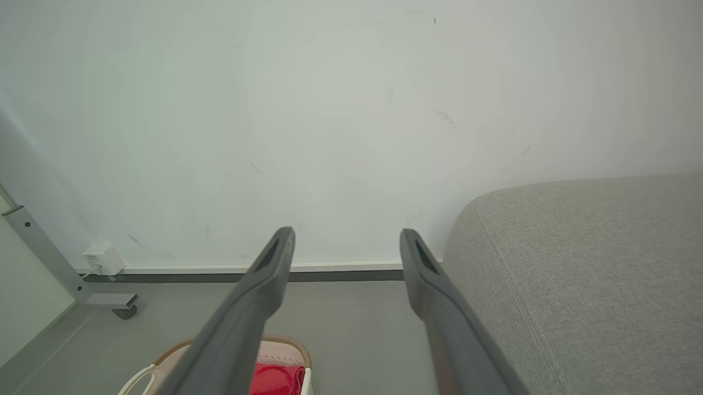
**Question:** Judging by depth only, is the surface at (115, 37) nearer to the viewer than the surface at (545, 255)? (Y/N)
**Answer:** N

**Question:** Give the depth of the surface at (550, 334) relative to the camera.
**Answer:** 23.2 cm

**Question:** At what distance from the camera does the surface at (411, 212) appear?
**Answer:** 63.5 cm

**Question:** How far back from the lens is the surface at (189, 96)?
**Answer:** 54.9 cm

